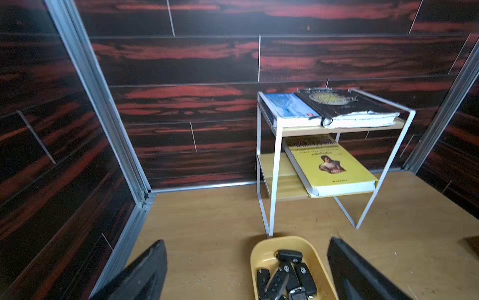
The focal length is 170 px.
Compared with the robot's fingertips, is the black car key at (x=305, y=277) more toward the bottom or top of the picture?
Bottom.
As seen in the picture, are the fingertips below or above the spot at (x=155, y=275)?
Above.
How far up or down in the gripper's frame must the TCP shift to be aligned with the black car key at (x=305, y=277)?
Down: 351 millimeters.
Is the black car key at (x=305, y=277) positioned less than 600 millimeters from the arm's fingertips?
Yes.
